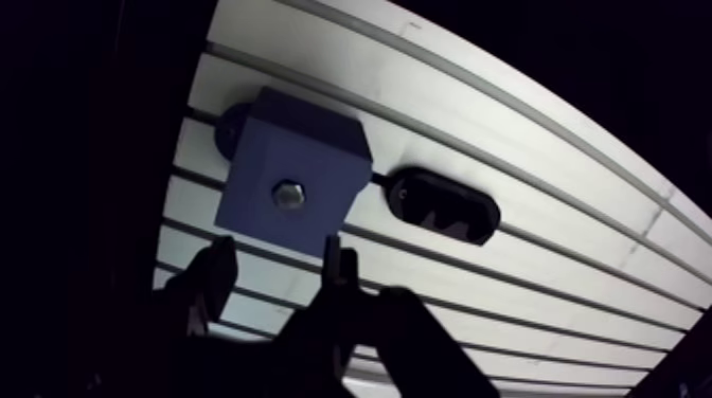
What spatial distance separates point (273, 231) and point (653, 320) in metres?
0.574

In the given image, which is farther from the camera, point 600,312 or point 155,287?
point 600,312

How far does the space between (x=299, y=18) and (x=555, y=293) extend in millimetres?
379

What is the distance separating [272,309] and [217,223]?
16.2 cm

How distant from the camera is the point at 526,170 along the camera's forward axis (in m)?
0.318

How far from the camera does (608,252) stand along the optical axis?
14.83 inches

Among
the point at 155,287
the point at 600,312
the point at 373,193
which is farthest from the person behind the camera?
the point at 600,312

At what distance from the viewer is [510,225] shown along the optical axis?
1.155 feet

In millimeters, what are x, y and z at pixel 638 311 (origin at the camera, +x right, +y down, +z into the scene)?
(395, 141, 445)

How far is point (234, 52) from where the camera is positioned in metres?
0.261

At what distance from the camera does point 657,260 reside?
0.396 meters

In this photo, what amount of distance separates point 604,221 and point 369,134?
0.865ft

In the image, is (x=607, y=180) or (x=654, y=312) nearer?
(x=607, y=180)

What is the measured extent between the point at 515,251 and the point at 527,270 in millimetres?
33

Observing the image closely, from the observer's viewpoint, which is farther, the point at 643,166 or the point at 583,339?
the point at 583,339

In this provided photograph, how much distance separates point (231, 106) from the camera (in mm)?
274

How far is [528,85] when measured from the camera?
0.280m

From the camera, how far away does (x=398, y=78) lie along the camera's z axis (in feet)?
0.897

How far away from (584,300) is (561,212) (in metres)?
0.159

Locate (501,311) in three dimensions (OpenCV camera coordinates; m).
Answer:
(0.161, 0.109, 0.406)

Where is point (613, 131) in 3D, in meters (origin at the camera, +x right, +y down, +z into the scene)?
(0.235, -0.070, 0.305)

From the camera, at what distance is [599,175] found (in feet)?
1.068

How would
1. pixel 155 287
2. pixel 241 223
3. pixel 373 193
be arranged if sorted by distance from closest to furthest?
pixel 241 223 < pixel 373 193 < pixel 155 287
